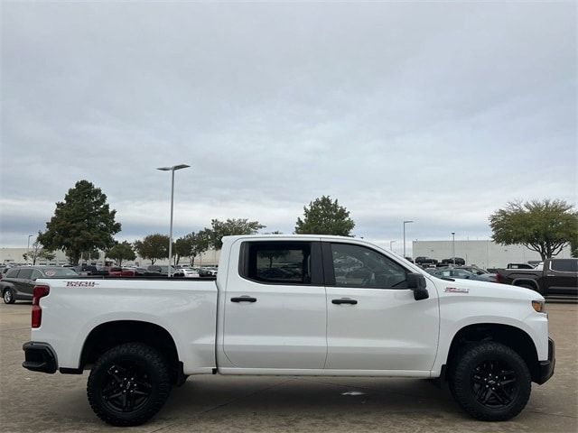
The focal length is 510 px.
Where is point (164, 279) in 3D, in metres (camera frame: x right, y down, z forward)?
(-1.33, 0.67, 5.49)

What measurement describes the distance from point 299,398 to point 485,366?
2278 mm

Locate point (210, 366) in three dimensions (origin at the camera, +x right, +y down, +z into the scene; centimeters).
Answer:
(-80, 154, 522)

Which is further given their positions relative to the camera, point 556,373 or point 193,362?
point 556,373

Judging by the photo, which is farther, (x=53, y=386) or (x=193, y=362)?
(x=53, y=386)

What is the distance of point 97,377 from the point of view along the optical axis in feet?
16.7

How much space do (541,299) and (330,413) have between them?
2.63 m

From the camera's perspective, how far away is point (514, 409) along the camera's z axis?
5.24m

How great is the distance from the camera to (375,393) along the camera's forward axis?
6.54 meters

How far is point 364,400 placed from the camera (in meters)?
6.20

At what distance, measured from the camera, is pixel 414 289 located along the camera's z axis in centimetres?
518

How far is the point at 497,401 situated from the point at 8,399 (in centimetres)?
567

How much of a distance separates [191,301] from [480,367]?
3.07 meters

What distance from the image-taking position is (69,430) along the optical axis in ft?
16.6

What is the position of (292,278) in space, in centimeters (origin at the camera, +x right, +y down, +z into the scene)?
(3, 66, 546)

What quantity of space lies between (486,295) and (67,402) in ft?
16.4

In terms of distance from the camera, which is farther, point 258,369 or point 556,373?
point 556,373

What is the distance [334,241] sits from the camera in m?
5.59

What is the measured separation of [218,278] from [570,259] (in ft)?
62.8

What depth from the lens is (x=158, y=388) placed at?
5.17m

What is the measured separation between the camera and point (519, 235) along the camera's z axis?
141 ft
